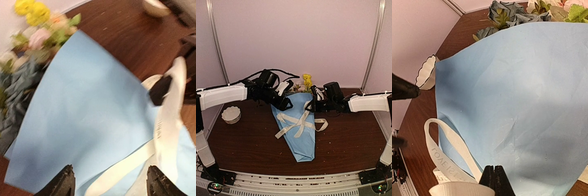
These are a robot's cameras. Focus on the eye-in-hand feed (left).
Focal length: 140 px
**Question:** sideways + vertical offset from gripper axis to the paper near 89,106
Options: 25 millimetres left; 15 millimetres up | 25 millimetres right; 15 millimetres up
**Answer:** 25 millimetres left; 15 millimetres up

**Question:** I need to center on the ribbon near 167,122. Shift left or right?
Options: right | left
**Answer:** right

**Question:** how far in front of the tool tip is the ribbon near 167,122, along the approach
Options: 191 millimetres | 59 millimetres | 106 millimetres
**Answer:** 59 millimetres

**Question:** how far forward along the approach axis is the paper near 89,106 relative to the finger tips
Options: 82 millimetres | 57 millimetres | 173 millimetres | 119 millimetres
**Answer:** 82 millimetres

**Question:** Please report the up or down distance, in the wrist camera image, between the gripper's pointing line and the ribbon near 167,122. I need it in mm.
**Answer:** 7 millimetres up

